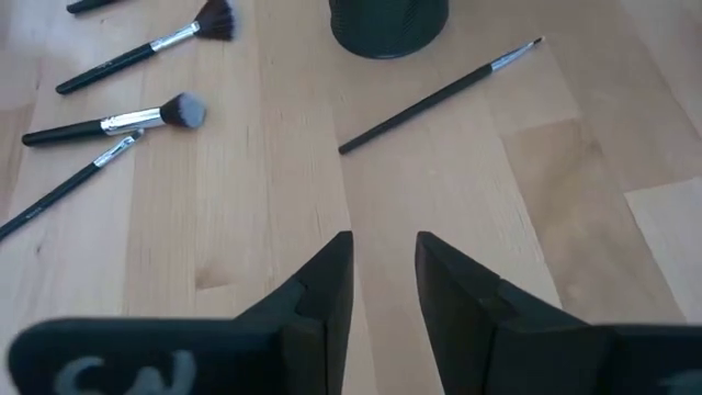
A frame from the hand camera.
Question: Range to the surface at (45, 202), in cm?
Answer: The depth is 24.0 cm.

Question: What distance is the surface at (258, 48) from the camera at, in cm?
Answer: Looks like 26.3 cm.

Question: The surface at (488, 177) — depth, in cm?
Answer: Approximately 19.8 cm.

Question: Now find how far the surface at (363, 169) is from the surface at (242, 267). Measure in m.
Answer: About 0.090 m.

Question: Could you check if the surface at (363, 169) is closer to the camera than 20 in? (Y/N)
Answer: Y

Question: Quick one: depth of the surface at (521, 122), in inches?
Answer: Somewhere near 8.1 in.

